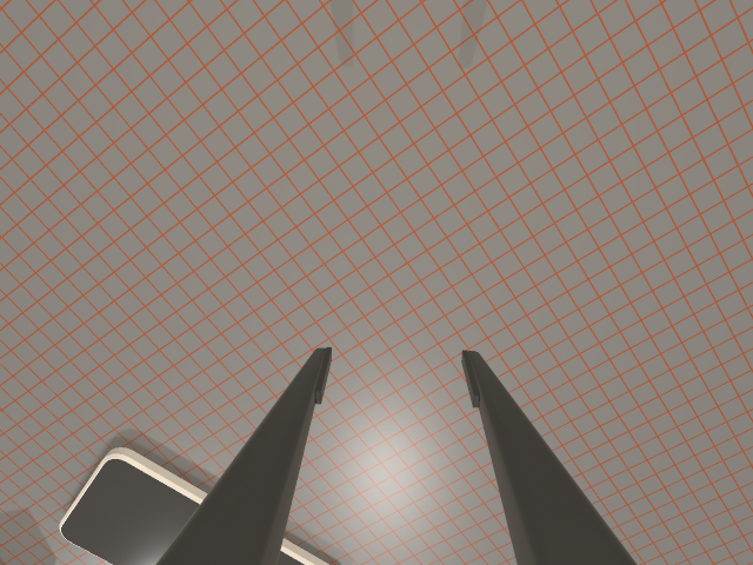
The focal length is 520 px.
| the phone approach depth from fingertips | 78 millimetres |
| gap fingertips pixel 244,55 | 135 millimetres |
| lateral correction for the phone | left |
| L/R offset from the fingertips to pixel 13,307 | left: 181 millimetres |
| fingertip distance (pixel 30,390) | 214 millimetres |
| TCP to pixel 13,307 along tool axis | 85 millimetres |
